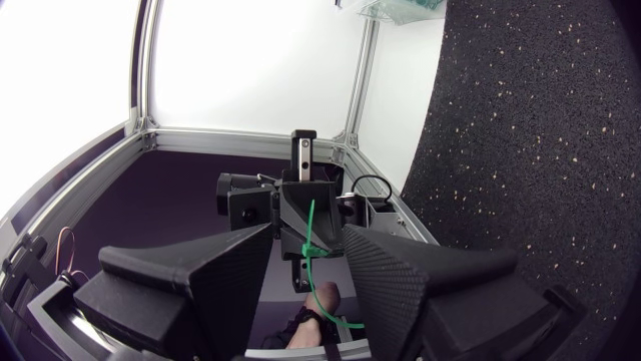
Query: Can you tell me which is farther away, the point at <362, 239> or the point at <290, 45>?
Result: The point at <290, 45>
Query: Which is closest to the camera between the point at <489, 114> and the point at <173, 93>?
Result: The point at <489, 114>
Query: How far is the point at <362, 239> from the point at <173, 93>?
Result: 799mm
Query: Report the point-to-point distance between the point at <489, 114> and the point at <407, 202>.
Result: 263mm
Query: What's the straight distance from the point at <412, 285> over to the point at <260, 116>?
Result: 754mm
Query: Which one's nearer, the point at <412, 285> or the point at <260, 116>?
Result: The point at <412, 285>
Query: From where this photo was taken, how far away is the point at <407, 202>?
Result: 464mm
